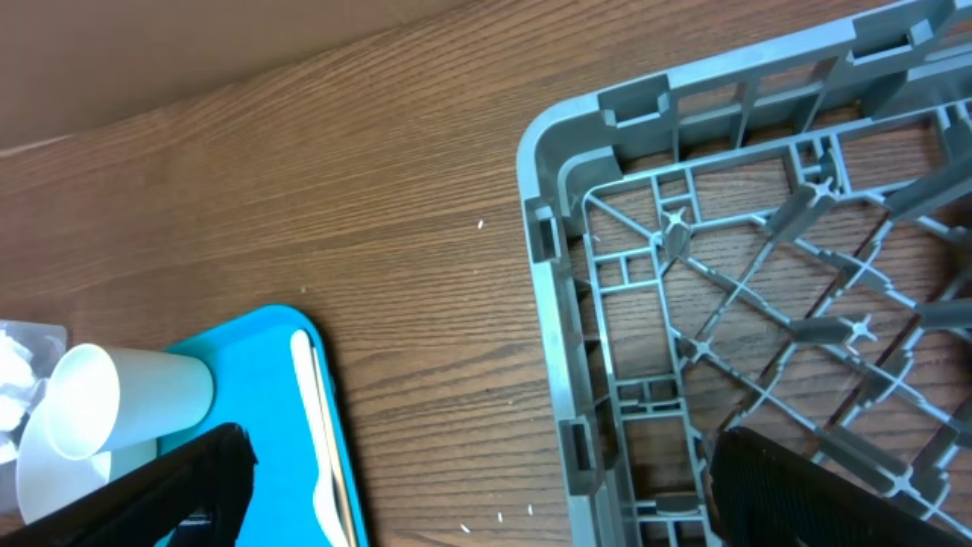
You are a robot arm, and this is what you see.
Seen from the camera, to align the gripper with the white fork at (325, 508), should I move the white fork at (325, 508) right or left? Answer: Right
Which direction, right or left, do you sweep the white fork at (325, 508) to get it closer to the gripper, as the camera sees it? Answer: Right
